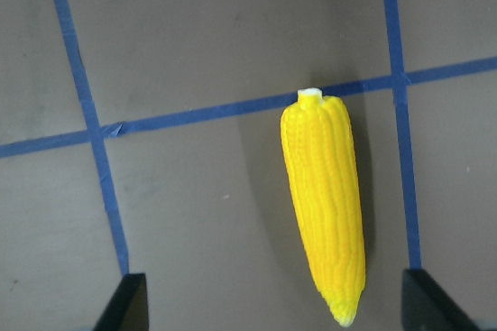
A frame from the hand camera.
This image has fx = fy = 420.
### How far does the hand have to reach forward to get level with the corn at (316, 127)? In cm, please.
Estimated 12.5 cm.

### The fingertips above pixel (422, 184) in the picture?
No.

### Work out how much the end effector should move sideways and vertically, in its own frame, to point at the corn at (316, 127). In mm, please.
Go 37 mm right and 46 mm up.

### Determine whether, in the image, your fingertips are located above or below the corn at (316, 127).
In the image, the fingertips are below the corn at (316, 127).

